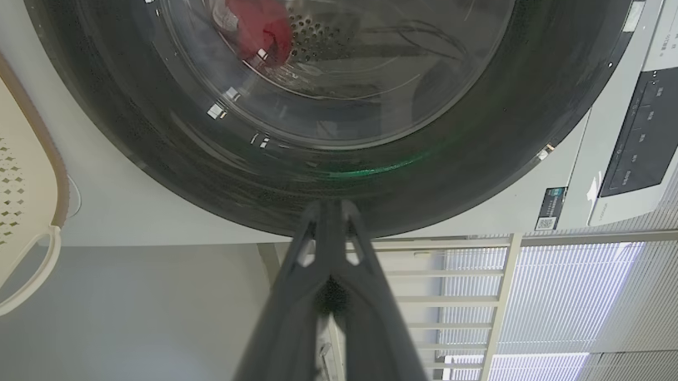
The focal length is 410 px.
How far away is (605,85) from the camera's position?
1.118 feet

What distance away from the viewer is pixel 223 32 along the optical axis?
0.41m

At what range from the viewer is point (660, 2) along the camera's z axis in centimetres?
31.3

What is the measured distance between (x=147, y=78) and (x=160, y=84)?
0.01 metres

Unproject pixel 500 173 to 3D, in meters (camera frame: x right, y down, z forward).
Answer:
(0.157, -0.016, 0.397)

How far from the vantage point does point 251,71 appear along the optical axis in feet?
1.43

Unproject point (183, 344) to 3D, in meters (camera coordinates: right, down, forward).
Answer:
(-0.426, 0.426, 1.119)

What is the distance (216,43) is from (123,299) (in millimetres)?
649

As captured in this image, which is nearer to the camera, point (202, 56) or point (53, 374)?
point (202, 56)

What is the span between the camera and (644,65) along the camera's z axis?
345mm

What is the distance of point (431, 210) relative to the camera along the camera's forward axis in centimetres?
41.7

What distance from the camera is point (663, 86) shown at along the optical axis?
0.36m

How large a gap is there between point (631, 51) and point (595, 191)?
0.484 feet

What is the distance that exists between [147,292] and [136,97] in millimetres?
681

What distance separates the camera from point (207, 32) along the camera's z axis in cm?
40.1

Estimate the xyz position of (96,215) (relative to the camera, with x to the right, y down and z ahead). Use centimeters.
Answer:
(-30.8, 3.2, 50.6)

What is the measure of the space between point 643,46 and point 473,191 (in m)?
0.19

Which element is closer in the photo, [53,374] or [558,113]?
[558,113]

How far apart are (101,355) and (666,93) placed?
0.94 meters

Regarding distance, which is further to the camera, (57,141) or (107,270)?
(107,270)

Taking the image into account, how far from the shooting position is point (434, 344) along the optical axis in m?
1.77
